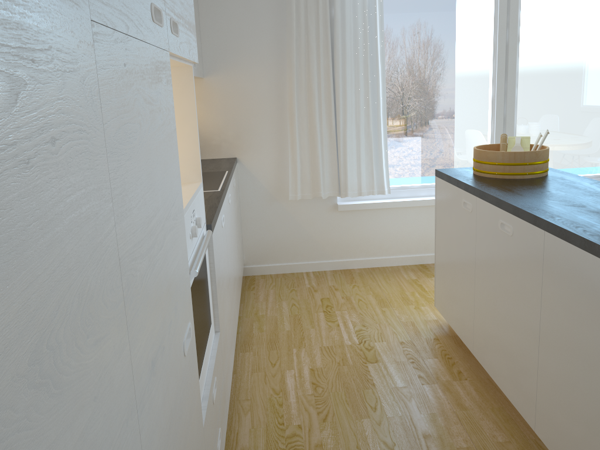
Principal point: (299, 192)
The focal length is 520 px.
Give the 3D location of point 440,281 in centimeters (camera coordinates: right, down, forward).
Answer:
(82, 52, 304)

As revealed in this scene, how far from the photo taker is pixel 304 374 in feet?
8.76

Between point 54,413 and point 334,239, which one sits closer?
point 54,413

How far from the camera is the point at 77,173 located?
615 millimetres

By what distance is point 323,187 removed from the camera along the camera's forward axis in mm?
3935

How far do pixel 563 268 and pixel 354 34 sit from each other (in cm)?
251

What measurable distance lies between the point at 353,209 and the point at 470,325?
1590 millimetres

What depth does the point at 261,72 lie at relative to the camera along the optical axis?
151 inches

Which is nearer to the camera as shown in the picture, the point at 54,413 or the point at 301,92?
the point at 54,413

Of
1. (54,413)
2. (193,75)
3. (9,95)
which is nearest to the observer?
(9,95)

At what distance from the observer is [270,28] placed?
3785 mm

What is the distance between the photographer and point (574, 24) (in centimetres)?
403

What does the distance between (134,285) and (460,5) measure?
378 cm

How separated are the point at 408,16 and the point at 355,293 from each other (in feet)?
6.92

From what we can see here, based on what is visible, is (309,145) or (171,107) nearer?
(171,107)

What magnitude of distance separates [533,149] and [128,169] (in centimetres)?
248

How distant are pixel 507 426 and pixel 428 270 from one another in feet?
6.28

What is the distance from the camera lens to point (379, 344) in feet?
9.65

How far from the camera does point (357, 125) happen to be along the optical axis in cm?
387

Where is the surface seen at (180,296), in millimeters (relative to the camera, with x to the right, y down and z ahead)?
(-287, 250, 1249)

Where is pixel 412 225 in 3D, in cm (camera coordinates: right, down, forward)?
(90, 26, 415)

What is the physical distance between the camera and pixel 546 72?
13.4 feet

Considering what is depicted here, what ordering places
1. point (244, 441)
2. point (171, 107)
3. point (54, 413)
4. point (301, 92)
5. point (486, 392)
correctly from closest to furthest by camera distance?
point (54, 413) → point (171, 107) → point (244, 441) → point (486, 392) → point (301, 92)
